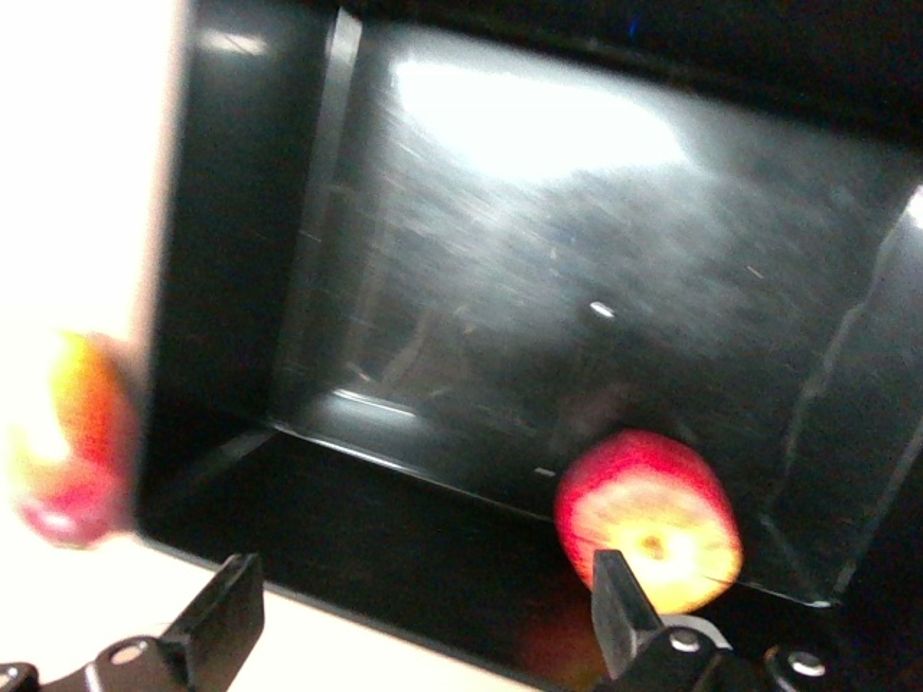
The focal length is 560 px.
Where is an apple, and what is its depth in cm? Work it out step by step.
Location: (72, 428)
Endpoints: (60, 543), (81, 335)
Span in pixels = sqrt((81 - 60)^2 + (543 - 335)^2) = 209 px
Real span ≈ 11.3 cm
Depth = focal length * real span / span in pixels = 560 * 11.3 / 209 = 30.3 cm
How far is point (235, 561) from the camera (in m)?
0.141
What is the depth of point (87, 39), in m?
0.273
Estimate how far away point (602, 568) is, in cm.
13.8
